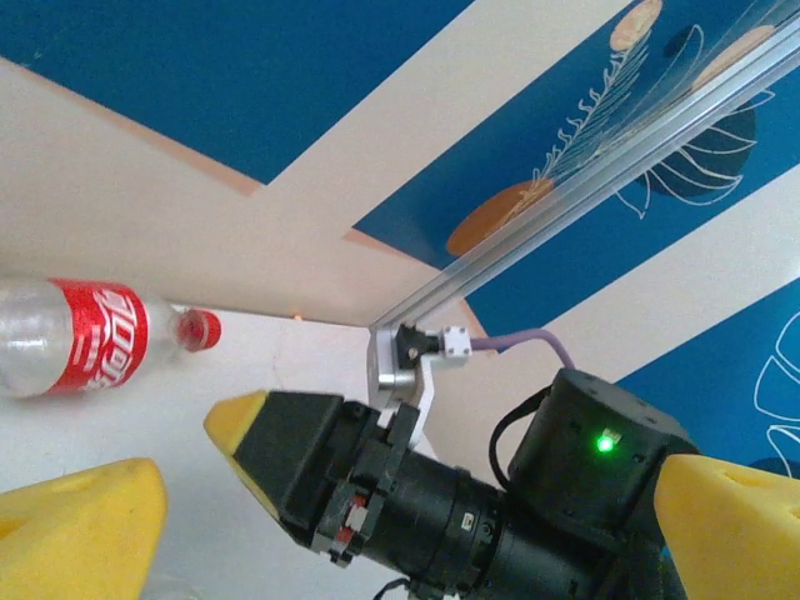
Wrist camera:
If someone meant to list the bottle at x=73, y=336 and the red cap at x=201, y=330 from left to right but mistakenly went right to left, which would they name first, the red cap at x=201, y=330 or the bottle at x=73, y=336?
the red cap
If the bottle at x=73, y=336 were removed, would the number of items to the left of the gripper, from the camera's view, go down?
yes
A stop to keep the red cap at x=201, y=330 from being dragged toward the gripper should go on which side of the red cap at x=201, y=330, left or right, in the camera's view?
right
